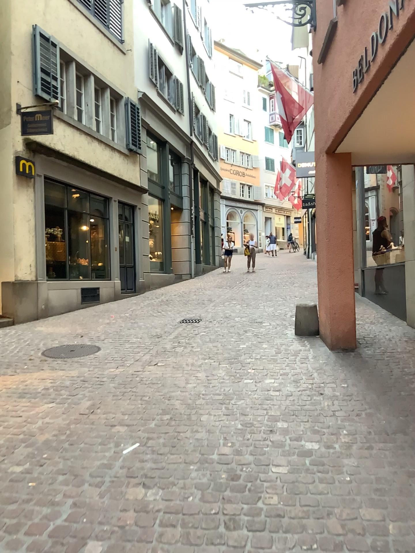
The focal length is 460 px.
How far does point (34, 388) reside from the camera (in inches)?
173

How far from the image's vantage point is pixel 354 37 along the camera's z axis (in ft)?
11.8

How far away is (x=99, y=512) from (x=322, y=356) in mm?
3169

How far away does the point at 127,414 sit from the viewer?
3.56 metres

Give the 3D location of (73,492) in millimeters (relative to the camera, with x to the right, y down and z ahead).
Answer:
(-712, 1188, 2463)

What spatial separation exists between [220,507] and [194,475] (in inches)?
13.8

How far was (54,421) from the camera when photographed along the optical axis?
11.5ft

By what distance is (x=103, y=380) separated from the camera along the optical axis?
453 cm

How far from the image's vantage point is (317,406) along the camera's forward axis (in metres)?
3.50

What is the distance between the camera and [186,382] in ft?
14.1

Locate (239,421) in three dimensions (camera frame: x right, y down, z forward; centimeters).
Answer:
(24, 108, 329)

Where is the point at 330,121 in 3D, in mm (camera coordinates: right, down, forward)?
(1228, -1480, 4559)

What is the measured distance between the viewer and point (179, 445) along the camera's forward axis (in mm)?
2967

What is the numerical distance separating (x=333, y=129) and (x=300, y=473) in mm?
3256

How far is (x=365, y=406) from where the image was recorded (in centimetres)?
344

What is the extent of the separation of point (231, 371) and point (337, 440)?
1.78 m

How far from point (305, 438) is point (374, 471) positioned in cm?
53
